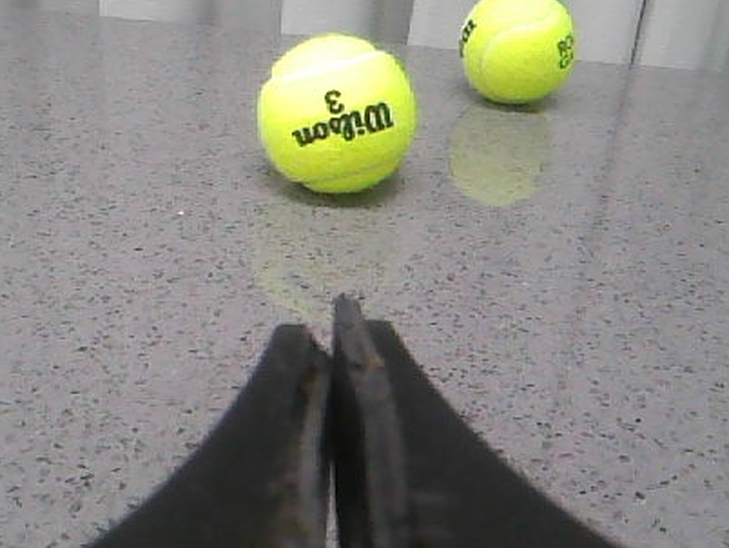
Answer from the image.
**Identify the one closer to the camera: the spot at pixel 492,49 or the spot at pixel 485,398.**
spot at pixel 485,398

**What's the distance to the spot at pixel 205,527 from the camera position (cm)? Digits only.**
7.3

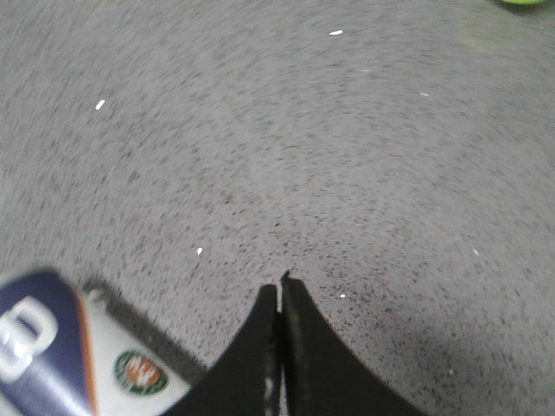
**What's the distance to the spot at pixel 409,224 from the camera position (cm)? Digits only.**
31.5

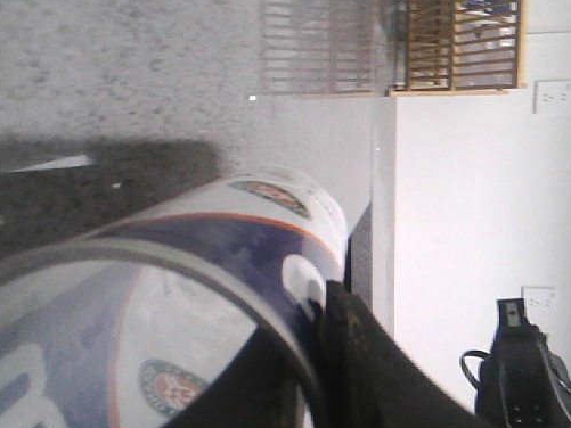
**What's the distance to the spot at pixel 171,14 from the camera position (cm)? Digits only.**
23.8

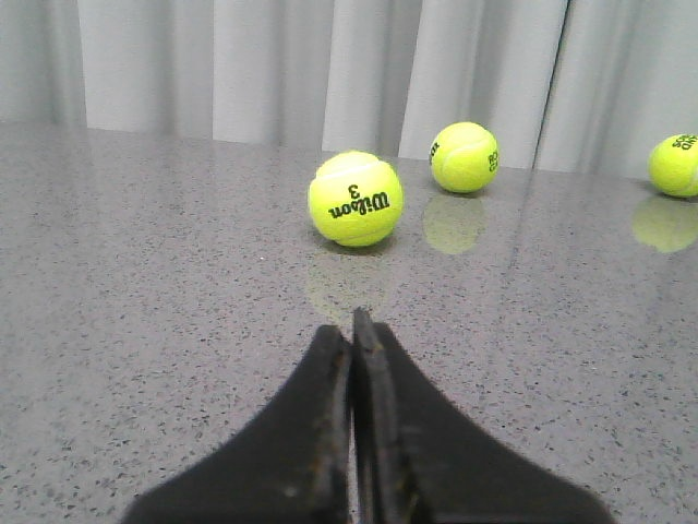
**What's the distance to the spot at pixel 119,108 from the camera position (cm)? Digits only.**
69.1

